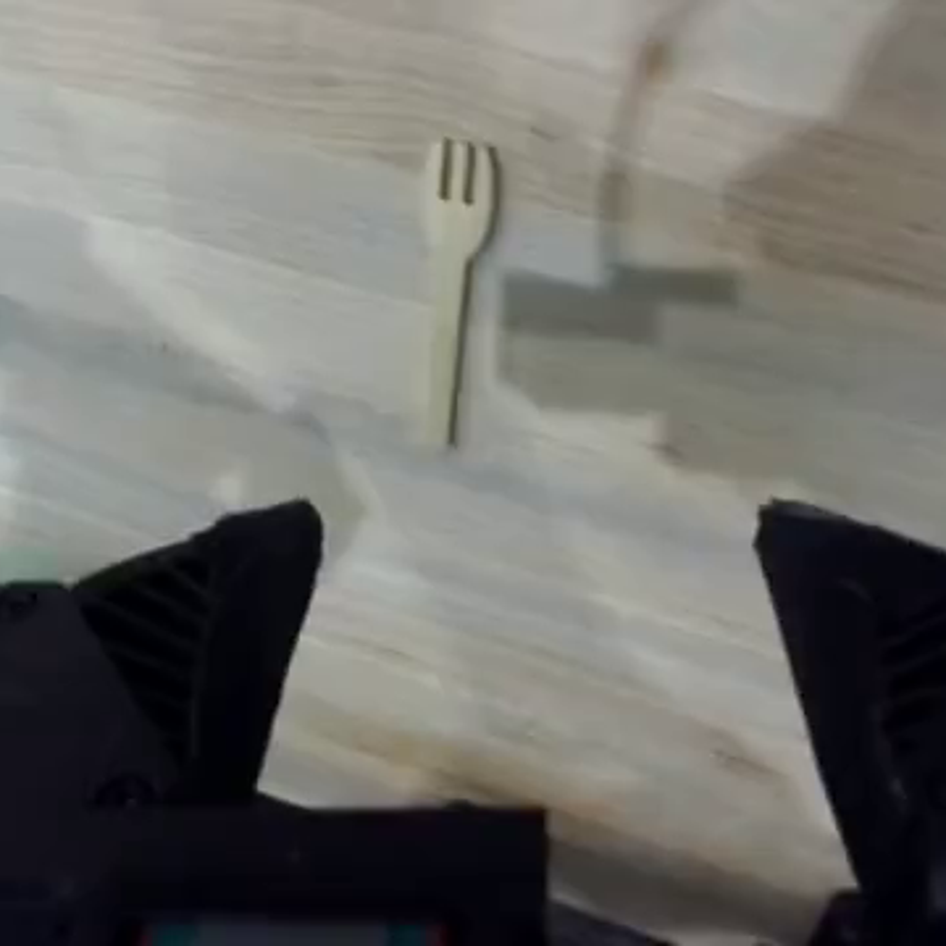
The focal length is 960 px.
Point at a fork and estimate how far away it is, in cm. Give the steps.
Location: (458, 182)
Edge pixels: (459, 143), (459, 398)
Apparent span = 398 - 143 = 255 px
Actual span ≈ 9.1 cm
Distance from the camera = focal length · actual span / apparent span = 960 · 9.1 / 255 = 34.3 cm
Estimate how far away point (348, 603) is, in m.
0.414
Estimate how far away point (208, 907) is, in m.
0.105
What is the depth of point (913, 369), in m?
0.314
